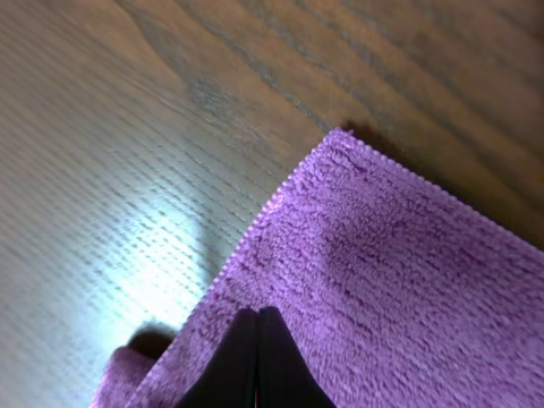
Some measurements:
How far from the camera would you say the spot at pixel x=185, y=282 is? [centimetres]
14.3 centimetres.
Give me the range from the camera to the spot at pixel x=445, y=330. [centimetres]
12.4 centimetres.
From where this photo was taken, how far away is the spot at pixel x=115, y=162? [centimetres]
14.2 centimetres.
Could you estimate how far the spot at pixel x=245, y=22 is from the camera? [centimetres]
12.7 centimetres.
